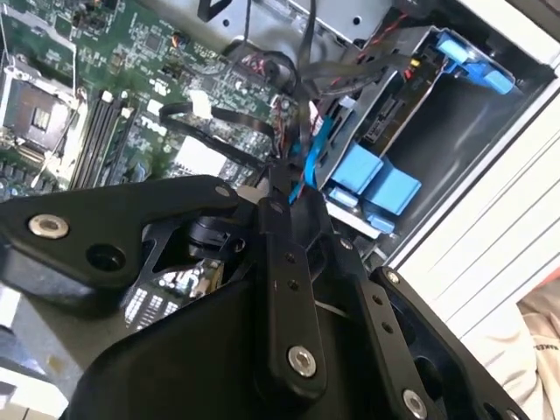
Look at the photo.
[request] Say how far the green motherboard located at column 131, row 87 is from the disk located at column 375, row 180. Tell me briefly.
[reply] My estimate is 24.6 centimetres.
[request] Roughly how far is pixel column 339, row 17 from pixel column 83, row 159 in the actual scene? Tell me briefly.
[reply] About 28.0 centimetres.
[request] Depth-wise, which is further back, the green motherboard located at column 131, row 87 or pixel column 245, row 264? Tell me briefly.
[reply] The green motherboard located at column 131, row 87 is further.
